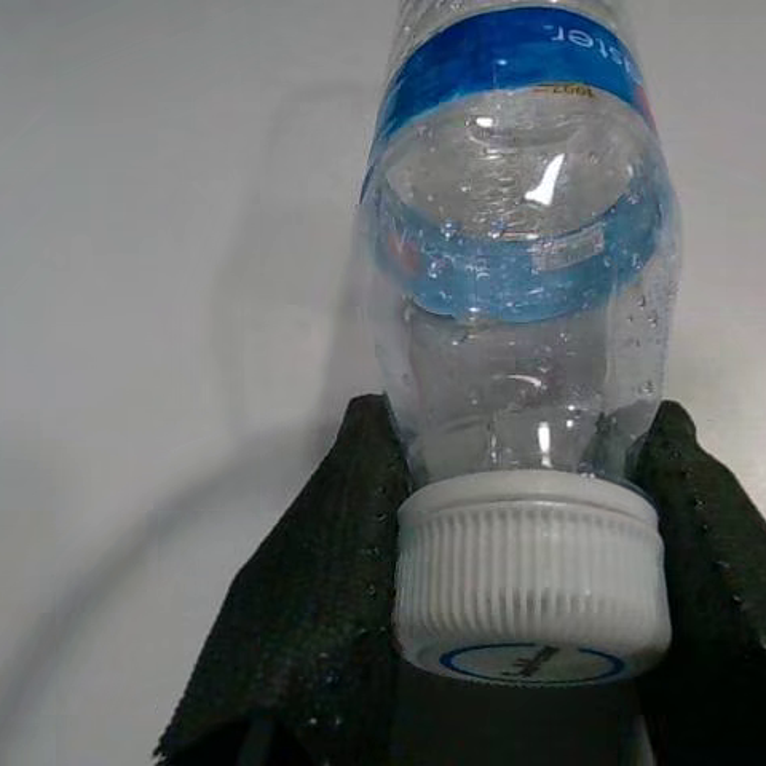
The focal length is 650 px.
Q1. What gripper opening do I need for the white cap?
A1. 2.9 centimetres

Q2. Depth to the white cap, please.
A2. 6.3 centimetres

